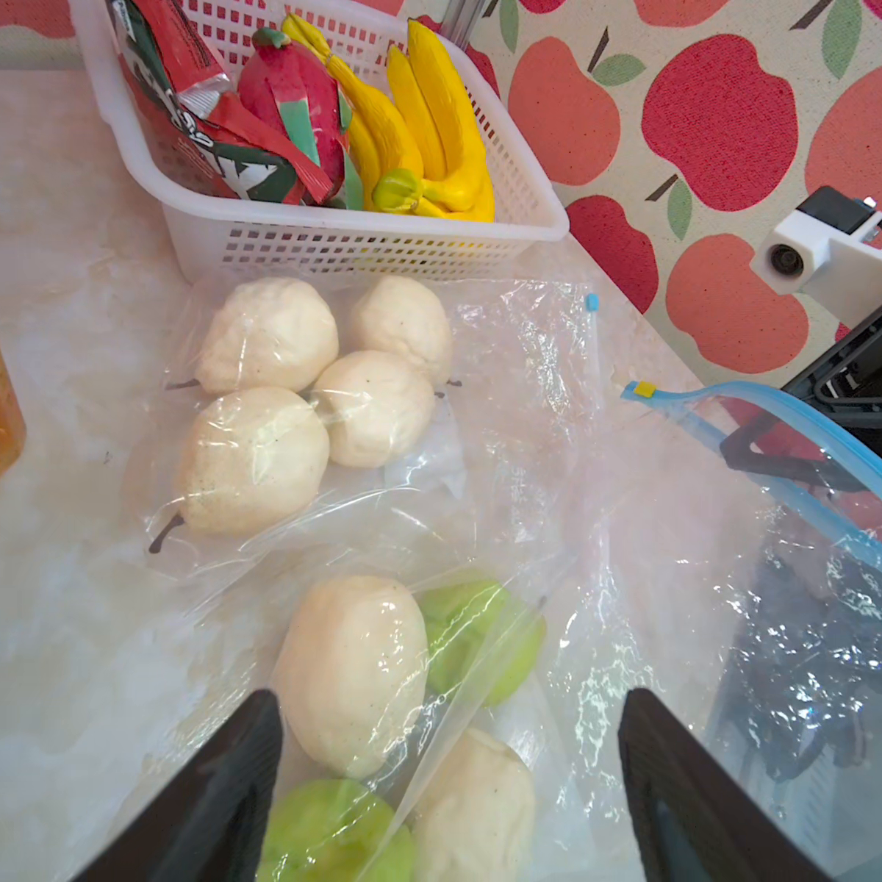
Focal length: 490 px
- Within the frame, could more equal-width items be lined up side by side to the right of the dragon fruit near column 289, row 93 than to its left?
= yes
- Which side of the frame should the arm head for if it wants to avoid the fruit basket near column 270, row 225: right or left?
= right
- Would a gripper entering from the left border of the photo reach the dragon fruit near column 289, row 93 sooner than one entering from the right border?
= yes
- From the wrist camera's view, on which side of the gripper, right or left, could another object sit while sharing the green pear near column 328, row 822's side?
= left
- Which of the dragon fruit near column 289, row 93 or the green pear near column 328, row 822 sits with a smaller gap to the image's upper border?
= the dragon fruit
